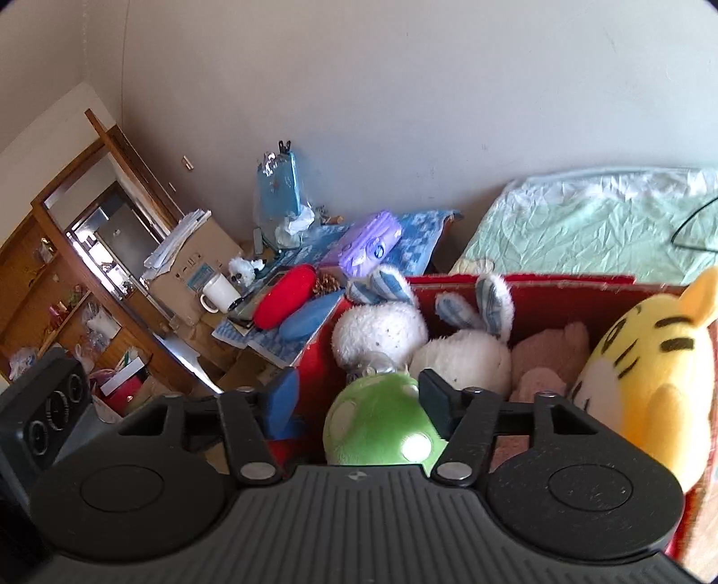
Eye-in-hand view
The distance between the camera and the surface at column 171, row 439 comes out to 63 mm.
From the lens, the surface at column 388, row 64 is about 533 mm away.
The distance from the surface at column 439, row 94 to the surface at column 171, row 439 is 641 mm.
From the lens, the surface at column 534, row 290 is about 194 mm away.
The surface at column 439, row 94 sits 529 mm from the camera.
The picture puts the surface at column 296, row 73 at a depth of 676 mm.
